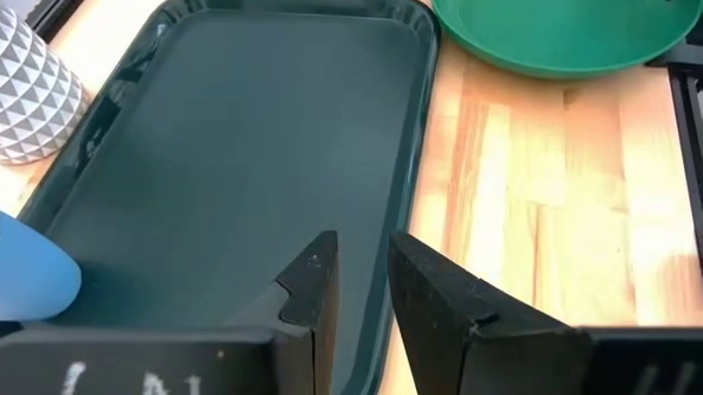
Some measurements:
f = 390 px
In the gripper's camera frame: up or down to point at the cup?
Down.

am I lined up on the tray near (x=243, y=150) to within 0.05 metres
No.

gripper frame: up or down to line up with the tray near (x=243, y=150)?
Down.

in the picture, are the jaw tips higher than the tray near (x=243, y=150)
No.

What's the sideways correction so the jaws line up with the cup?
0.233 metres left.

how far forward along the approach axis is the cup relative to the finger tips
Approx. 0.132 metres.

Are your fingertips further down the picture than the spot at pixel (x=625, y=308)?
No.

